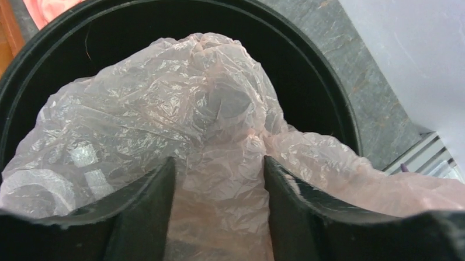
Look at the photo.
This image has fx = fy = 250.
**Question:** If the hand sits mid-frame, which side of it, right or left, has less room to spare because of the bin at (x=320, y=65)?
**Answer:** right

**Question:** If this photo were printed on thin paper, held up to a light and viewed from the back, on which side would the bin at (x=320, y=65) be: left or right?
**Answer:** left

